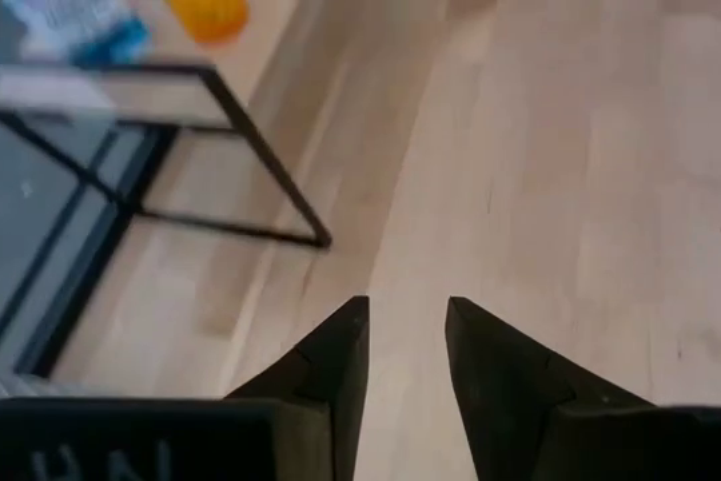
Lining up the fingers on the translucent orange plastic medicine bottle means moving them 10 cm left and 9 cm up.
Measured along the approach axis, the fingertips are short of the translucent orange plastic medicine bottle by 19 cm.
